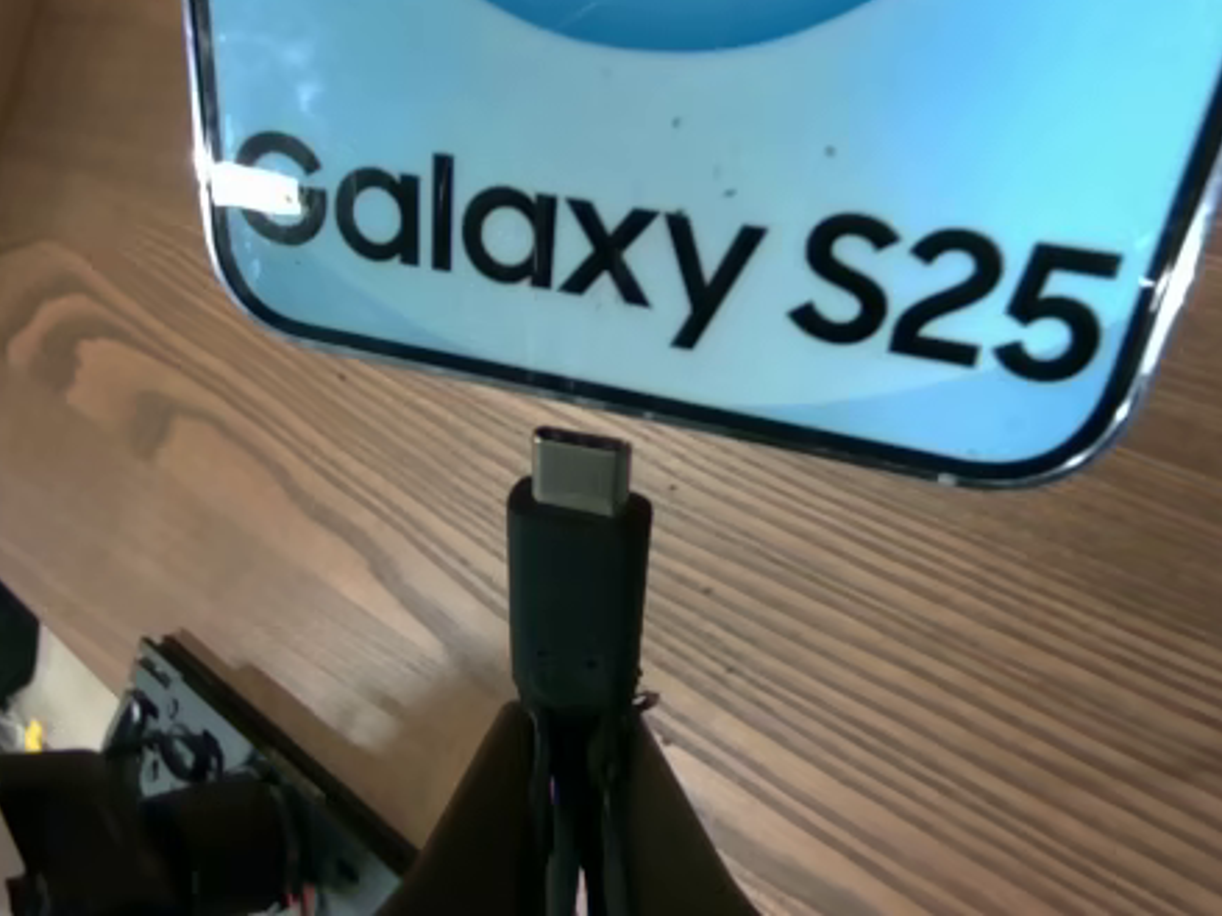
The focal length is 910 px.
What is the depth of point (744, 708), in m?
0.337
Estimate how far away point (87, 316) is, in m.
0.617
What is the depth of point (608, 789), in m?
0.073
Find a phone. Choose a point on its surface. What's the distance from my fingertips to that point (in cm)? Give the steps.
Where the fingertips would meet: at (571, 744), depth ≈ 9.5 cm
Phone: at (758, 176), depth ≈ 5.6 cm
Ahead = object depth - fingertip depth = 5.6 - 9.5 = -3.9 cm
Right of the fingertips ≈ 1.2 cm
Down from the fingertips ≈ -4.9 cm
Total distance = √(ahead² + right² + down²) = √((-3.9)² + 1.2² + (-4.9)²) = 6.4 cm
